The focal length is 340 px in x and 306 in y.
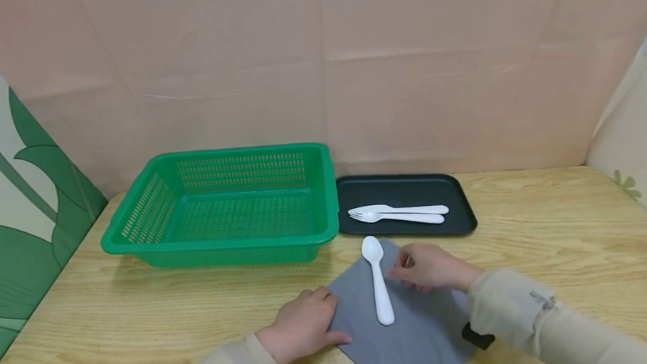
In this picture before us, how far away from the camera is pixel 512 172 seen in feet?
2.38

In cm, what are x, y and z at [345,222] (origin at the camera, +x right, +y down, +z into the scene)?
(3.9, 8.1, 60.5)

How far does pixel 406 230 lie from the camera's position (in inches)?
23.28

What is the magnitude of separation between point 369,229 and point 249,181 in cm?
26.5

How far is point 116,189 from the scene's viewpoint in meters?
0.71

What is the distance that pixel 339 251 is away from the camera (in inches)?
22.14

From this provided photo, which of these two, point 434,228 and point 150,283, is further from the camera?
point 434,228

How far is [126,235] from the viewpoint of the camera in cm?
49.7

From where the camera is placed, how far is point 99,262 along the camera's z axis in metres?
0.56

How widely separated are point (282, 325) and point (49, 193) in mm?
485

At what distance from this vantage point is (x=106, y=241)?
45.4 cm

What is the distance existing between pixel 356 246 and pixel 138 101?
46.0 centimetres

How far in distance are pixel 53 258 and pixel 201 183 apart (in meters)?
0.29

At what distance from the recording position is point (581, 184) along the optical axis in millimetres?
690

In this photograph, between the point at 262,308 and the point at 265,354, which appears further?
the point at 262,308

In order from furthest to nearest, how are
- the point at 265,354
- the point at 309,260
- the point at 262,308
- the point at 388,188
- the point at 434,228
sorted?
1. the point at 388,188
2. the point at 434,228
3. the point at 309,260
4. the point at 262,308
5. the point at 265,354

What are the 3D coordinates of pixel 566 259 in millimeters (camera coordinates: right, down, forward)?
(362, 130, 541)

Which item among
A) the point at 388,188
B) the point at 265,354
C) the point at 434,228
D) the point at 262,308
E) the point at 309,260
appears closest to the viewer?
the point at 265,354

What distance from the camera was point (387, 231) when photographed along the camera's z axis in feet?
1.92

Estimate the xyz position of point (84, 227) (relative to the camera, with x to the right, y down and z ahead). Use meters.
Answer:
(-0.465, 0.097, 0.611)

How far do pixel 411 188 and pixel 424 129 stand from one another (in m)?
0.12

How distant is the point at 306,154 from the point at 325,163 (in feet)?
0.25

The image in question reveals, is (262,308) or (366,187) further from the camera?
(366,187)
